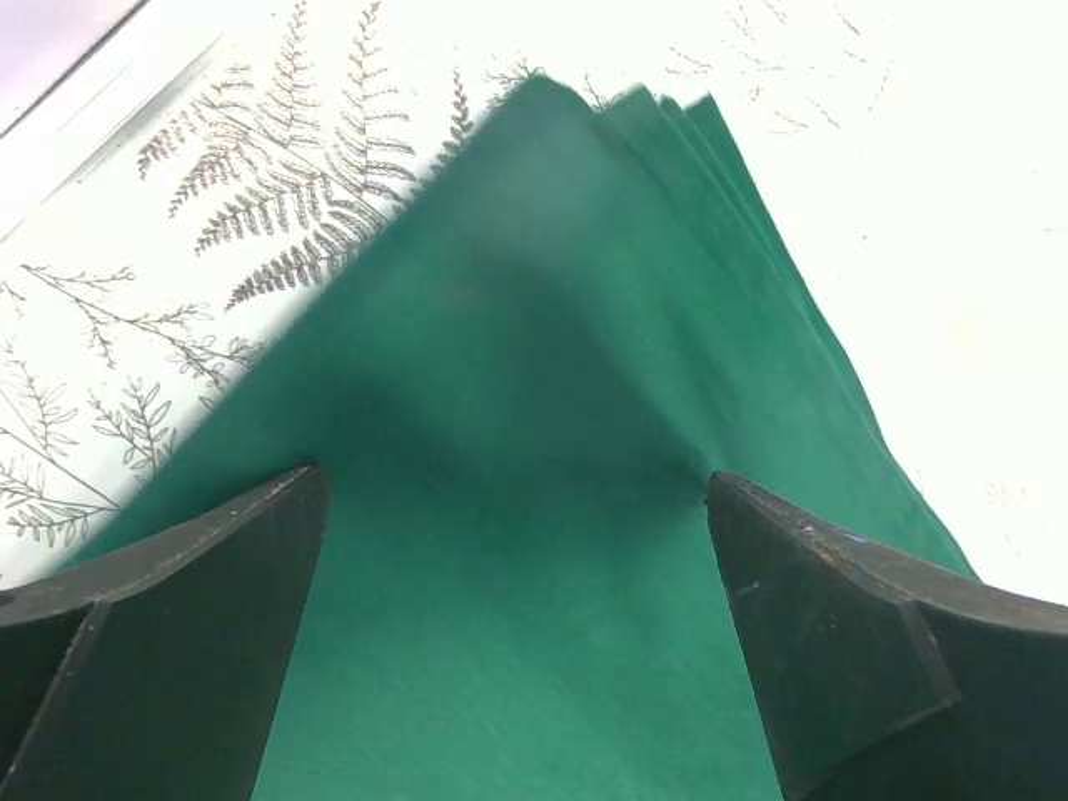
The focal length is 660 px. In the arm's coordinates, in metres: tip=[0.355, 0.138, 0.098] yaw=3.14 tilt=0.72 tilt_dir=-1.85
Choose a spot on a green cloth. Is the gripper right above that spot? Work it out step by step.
Green cloth: pixel (584, 329)
Spot straight below the gripper: (482, 442)
Gap right in the image ≈ 0.031 m
Gap up in the image ≈ 0.031 m
Image right, in the arm's axes = (cos(yaw), sin(yaw)) = (cos(3.14), sin(3.14)) = (-1.000, 0.002)
Image up, in the arm's axes = (-sin(yaw), cos(yaw)) = (-0.002, -1.000)
Move = gap right × image right + gap up × image up = 0.031 × (-1.000, 0.002) + 0.031 × (-0.002, -1.000) = (-0.031, -0.031) m
Target = tip + move = (0.355, 0.138) + (-0.031, -0.031) = (0.324, 0.107) m
Distance to move = √((-0.031)² + (-0.031)²) = 0.044 m
Lined up (within 0.02 m)? 0.044 ≥ 0.02, so no
